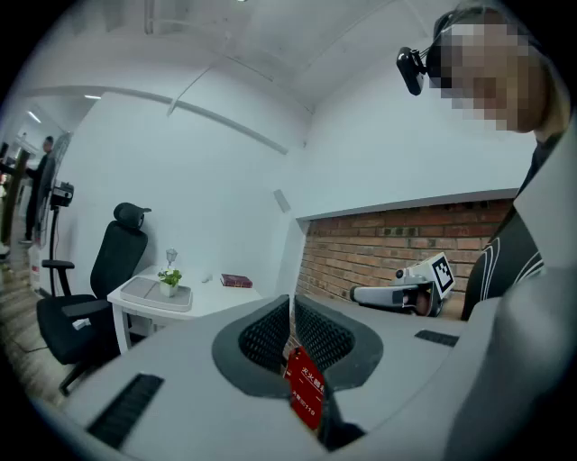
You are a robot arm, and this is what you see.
Question: Give me the range from the camera to the spot at pixel 222,144. I need it in inches. A rough figure will do.
Answer: about 41 in

Question: Give me the range from the camera to the spot at pixel 364,292. I need it in inches. A rough figure will do.
Answer: about 7 in

Question: Give me the range from the camera to the potted flower at 168,280. I need it in inches. A rough figure will do.
Answer: about 18 in

Question: Give me the range from the camera to the spot at pixel 269,112. I need it in inches. A rough figure will do.
Answer: about 48 in

Question: Give me the range from the camera to the spot at pixel 378,231. I need it in inches. A rough figure will do.
Answer: about 28 in

